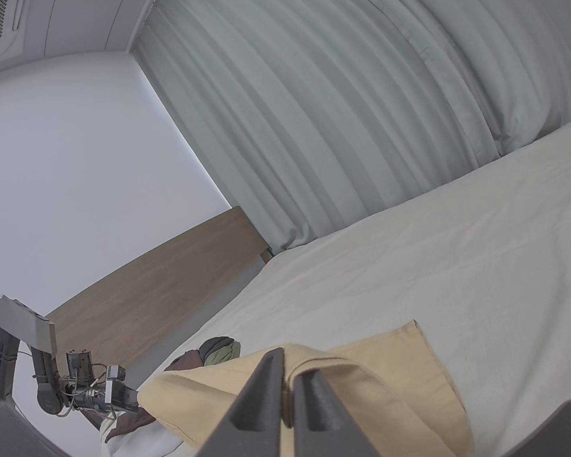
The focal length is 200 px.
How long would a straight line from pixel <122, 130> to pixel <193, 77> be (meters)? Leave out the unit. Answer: 0.632
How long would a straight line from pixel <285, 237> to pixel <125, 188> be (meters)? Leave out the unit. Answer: 1.082
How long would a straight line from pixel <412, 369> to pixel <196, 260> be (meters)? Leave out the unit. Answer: 1.157
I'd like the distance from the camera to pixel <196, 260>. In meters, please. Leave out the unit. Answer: 1.140
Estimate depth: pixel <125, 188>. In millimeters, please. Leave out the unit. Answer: 1049
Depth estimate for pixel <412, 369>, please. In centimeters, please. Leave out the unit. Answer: 21.8
